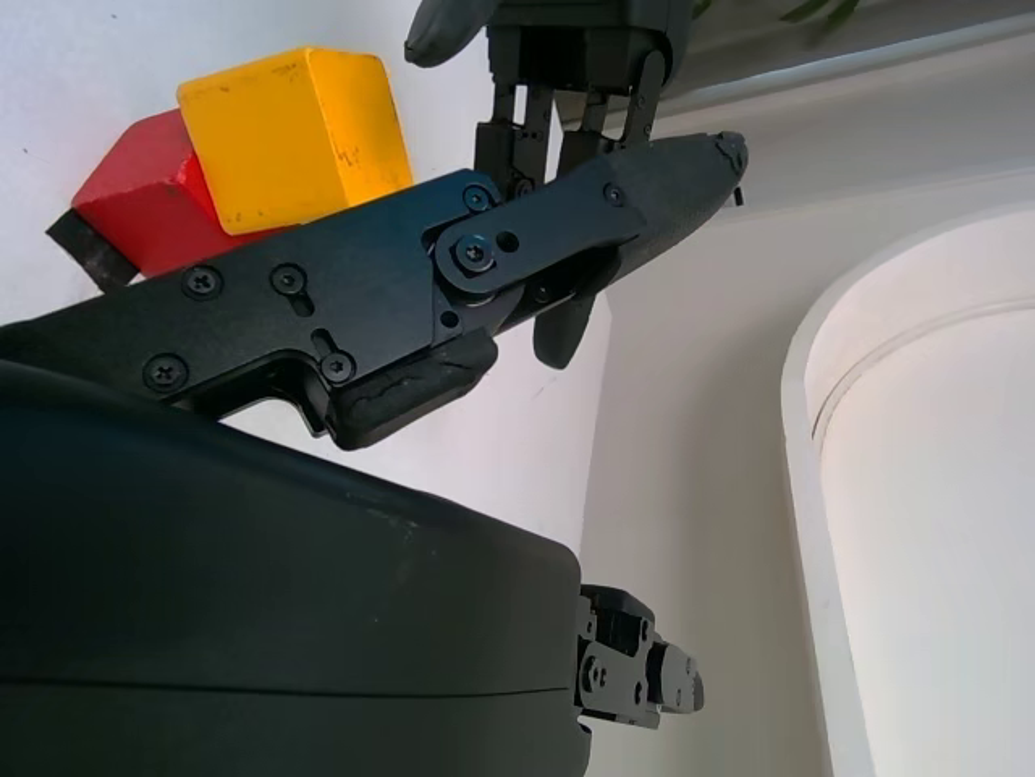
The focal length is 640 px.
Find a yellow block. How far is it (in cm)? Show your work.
Pixel: (296, 136)
Opposite edges: (202, 165), (393, 107)
Span in the image = √((393 - 202)² + (165 - 107)²) = 200 px
True span ≈ 6.5 cm
Depth = focal length × true span / span in the image = 640 × 6.5 / 200 = 20.8 cm
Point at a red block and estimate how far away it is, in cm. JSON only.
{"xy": [146, 198], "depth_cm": 20.1}
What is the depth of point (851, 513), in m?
0.67
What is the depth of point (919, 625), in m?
0.58
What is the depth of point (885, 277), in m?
0.76
